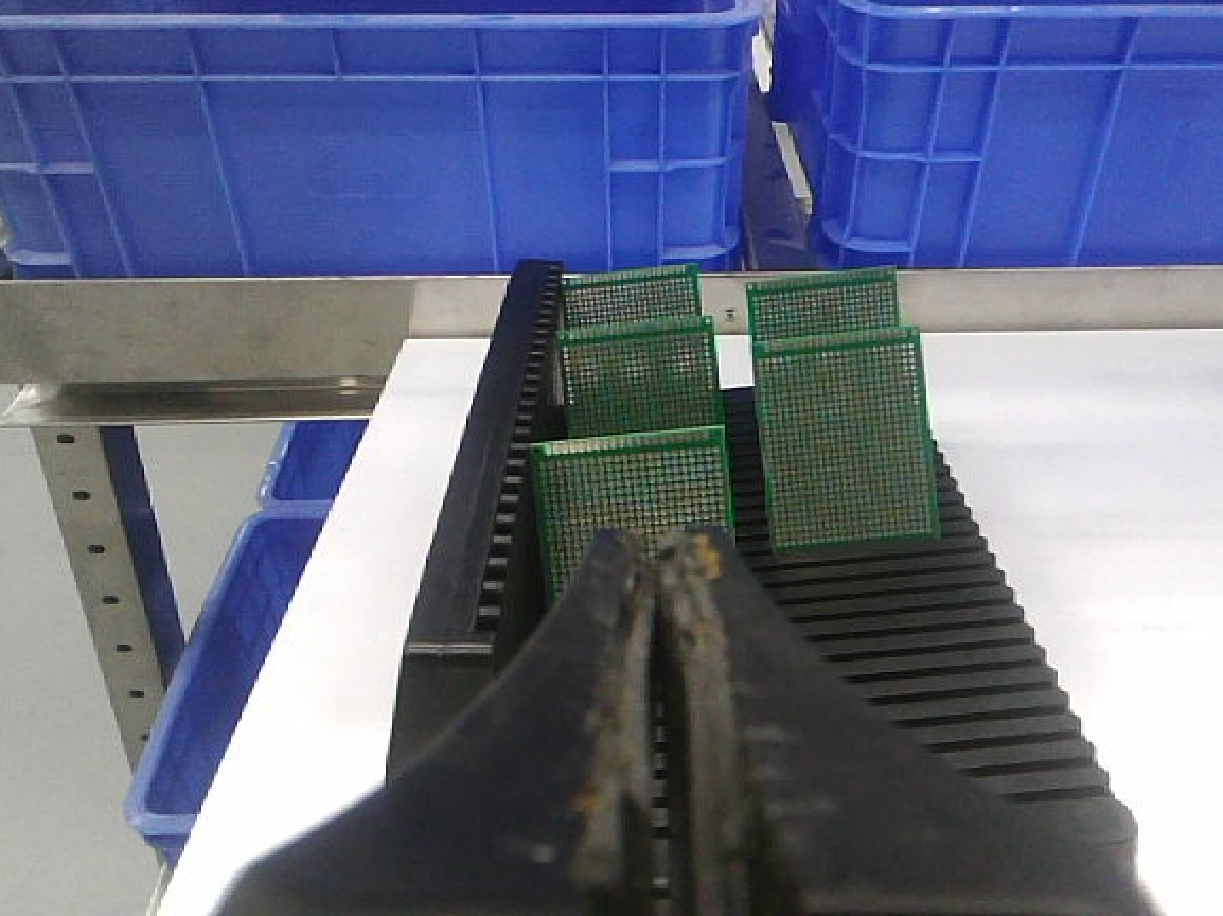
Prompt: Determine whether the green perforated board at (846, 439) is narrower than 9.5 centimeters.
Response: yep

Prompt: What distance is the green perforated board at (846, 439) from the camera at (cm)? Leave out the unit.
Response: 37.0

